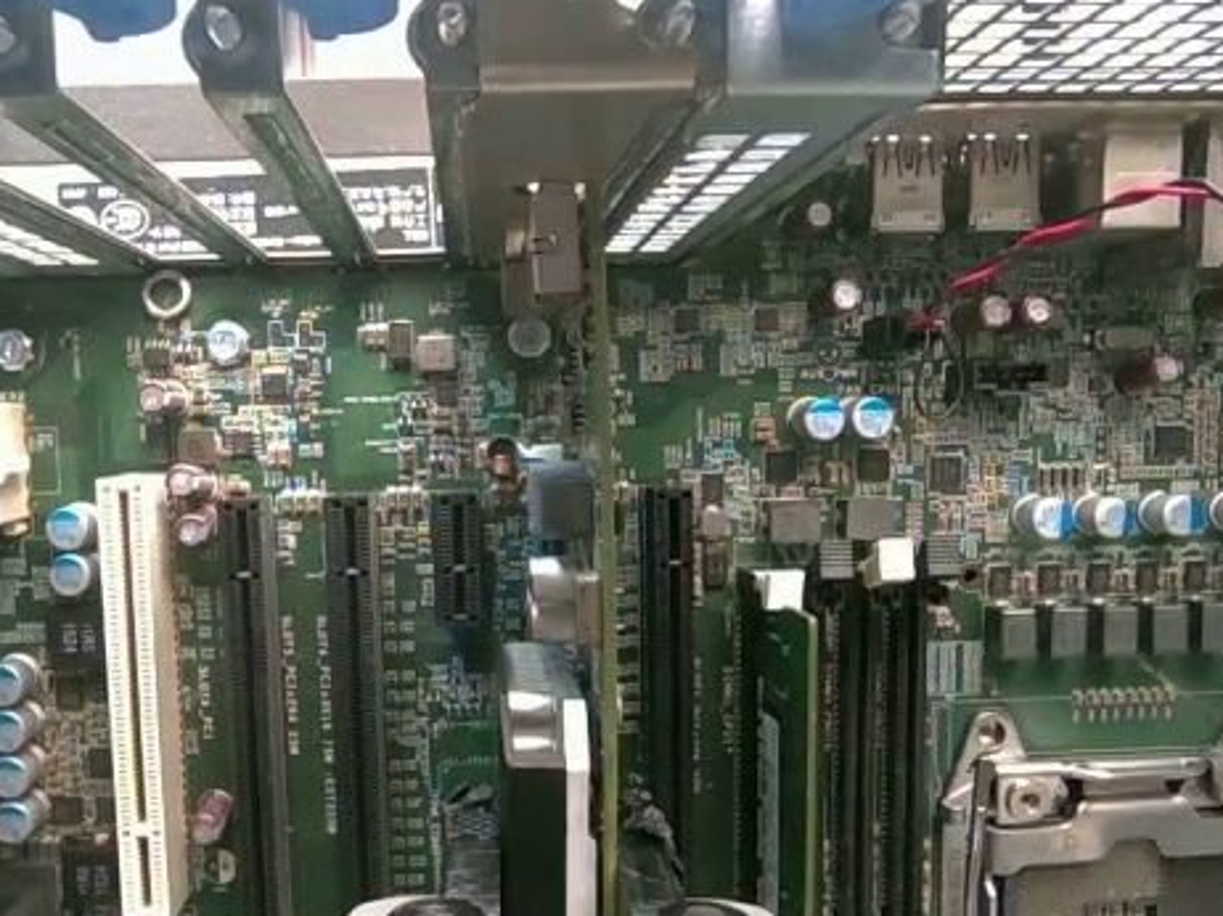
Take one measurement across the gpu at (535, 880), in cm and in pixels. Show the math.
Actual size ~ 1.3 cm
Edges: (501, 880), (596, 880)
Size in pixels = 596 - 501 = 95 px
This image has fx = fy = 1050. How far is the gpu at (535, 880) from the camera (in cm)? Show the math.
Depth = focal length * actual size / size in pixels = 1050 * 1.3 / 95 = 14.4 cm
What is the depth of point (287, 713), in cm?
20.8
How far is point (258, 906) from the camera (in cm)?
21.0
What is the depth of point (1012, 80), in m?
0.16
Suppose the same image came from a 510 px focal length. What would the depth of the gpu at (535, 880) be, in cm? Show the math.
Depth = focal length * actual size / size in pixels = 510 * 1.3 / 95 = 7.0 cm
